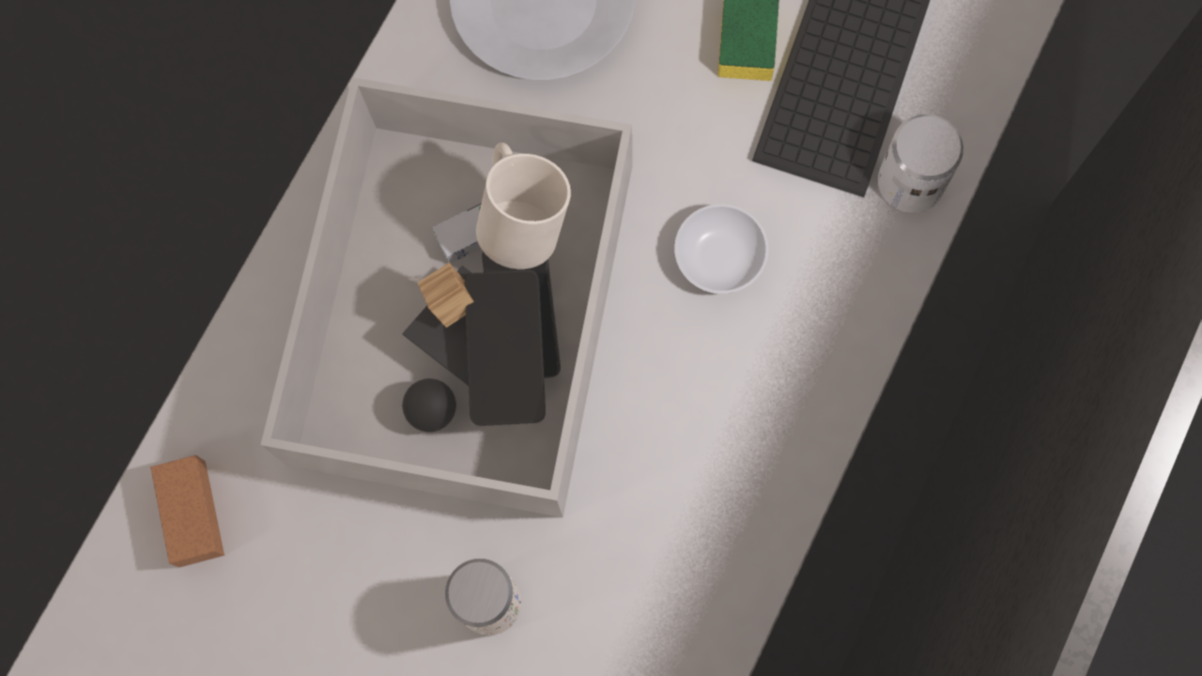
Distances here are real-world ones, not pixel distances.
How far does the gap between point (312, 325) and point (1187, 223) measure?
860mm

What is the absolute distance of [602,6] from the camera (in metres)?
1.783

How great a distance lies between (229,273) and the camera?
2.598m

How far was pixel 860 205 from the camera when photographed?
1723mm

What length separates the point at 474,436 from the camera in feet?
5.462

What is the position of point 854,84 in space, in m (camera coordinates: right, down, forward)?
(0.282, -0.283, 1.740)

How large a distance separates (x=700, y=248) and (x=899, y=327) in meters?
0.231

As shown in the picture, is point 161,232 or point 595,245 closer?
point 595,245

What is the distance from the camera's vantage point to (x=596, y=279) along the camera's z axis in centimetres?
158.3

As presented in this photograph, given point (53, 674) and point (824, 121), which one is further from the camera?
point (824, 121)

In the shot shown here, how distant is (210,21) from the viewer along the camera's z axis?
2715 mm

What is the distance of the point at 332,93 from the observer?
8.777 feet

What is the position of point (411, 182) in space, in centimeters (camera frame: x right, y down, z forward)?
(-21.1, -17.3, 173.9)

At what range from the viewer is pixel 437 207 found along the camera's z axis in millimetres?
1731

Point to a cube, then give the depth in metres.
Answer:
(445, 294), 1.596 metres

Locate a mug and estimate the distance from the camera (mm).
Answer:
(523, 199), 1673 mm

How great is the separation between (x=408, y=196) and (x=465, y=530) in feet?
1.241

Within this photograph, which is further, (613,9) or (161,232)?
(161,232)

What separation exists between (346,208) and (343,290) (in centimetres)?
9.0
